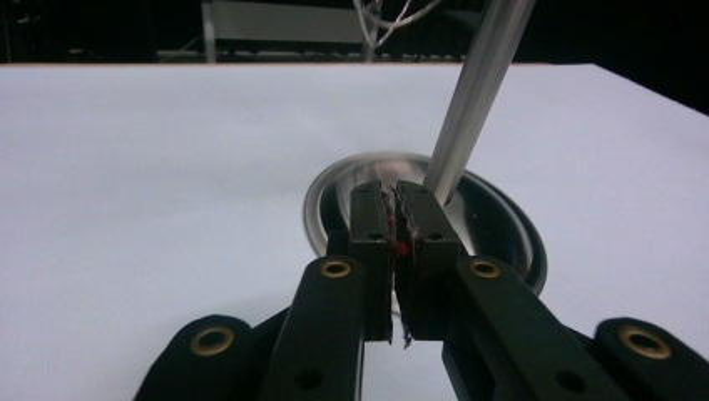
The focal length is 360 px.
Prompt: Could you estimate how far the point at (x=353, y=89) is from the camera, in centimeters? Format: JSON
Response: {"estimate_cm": 36}

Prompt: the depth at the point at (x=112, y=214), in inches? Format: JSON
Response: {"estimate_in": 7}

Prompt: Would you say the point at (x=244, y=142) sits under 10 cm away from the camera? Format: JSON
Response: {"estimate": false}

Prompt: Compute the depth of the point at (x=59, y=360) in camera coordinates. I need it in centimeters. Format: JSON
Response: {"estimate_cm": 13}

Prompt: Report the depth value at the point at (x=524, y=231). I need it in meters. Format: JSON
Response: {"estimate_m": 0.22}

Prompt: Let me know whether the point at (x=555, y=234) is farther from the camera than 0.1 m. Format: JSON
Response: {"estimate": true}

